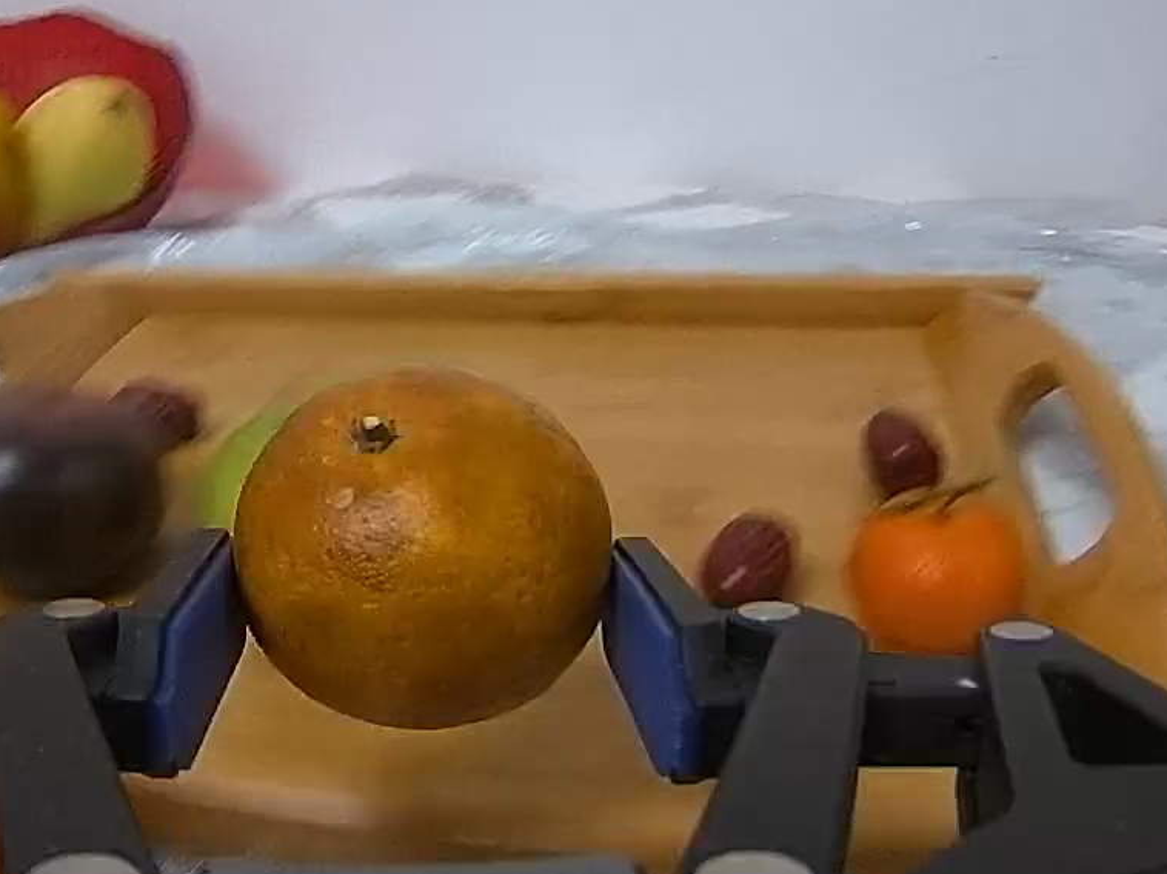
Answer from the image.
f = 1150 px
<question>How wide should I open the fingers to get around the orange at (424, 522), in cm? No need to be exact.</question>
<answer>4</answer>
<question>What is the direct line distance between the tray at (715, 397) and the orange at (424, 522), in cm? No need to be exact.</question>
<answer>25</answer>
<question>Please identify which of the tray at (715, 397) and the dark round fruit at (39, 488) is nearest the camera.</question>
<answer>dark round fruit</answer>
